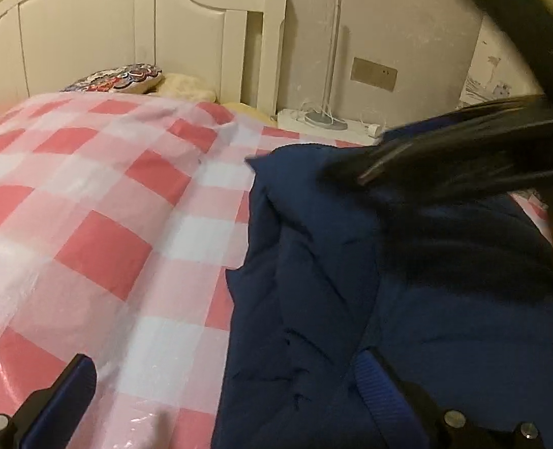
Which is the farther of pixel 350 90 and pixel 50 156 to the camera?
pixel 350 90

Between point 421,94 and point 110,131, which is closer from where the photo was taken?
point 110,131

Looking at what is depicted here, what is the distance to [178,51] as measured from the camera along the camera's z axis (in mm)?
977

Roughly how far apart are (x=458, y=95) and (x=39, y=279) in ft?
4.65

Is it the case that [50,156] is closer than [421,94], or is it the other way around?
[50,156]

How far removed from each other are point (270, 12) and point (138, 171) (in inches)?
36.00

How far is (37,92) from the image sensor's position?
99.2 cm

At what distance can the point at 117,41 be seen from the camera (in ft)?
3.04

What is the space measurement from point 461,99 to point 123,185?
107.9 cm

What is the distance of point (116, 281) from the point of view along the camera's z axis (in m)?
0.19

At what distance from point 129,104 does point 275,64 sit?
0.77 m

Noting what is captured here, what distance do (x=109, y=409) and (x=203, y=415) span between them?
0.05 meters

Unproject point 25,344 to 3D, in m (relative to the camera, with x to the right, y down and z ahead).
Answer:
(-0.134, 0.061, 0.120)

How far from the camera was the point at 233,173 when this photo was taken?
0.35m

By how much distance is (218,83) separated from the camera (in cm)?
105.4

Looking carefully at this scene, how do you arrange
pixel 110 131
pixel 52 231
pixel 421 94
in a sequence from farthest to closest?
pixel 421 94, pixel 110 131, pixel 52 231

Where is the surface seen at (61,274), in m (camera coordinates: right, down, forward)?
(-0.134, 0.028, 0.162)

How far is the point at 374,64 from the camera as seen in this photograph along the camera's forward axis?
104.1 cm

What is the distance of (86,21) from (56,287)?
122.8cm

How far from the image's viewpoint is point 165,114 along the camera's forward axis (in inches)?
14.90

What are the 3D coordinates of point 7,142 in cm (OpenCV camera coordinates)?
(-30.4, -11.2, 25.9)

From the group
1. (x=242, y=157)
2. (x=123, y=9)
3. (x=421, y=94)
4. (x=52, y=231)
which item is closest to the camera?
(x=52, y=231)

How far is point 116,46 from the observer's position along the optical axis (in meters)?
0.94
